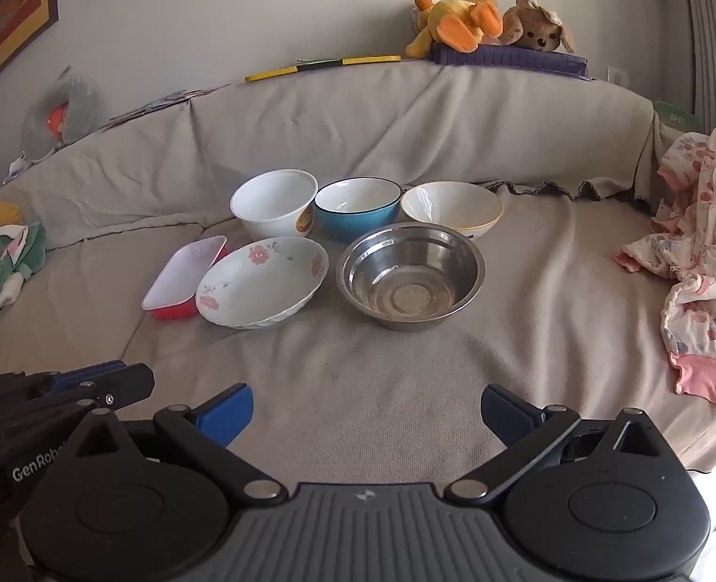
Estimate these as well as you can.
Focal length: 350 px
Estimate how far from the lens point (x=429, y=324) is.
About 38.1 centimeters.
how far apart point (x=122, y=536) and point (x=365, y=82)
About 73.4 centimeters.
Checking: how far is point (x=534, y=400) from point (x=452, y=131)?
About 55.1 centimeters.
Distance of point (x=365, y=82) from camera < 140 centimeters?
Yep.
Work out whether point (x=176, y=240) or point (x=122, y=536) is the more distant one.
Point (x=176, y=240).
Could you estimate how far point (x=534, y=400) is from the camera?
About 30.5 centimeters.
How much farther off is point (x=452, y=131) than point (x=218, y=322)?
About 24.1 centimeters.
